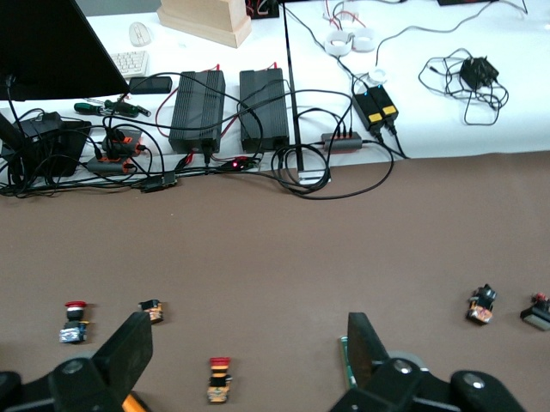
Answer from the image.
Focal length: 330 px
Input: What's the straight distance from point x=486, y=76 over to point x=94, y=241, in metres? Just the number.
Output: 1.11
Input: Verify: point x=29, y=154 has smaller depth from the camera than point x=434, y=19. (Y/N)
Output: Y
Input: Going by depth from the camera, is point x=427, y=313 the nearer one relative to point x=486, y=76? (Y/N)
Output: Y
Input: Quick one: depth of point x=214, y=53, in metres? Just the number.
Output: 1.04
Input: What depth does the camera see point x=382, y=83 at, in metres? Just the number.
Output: 0.96
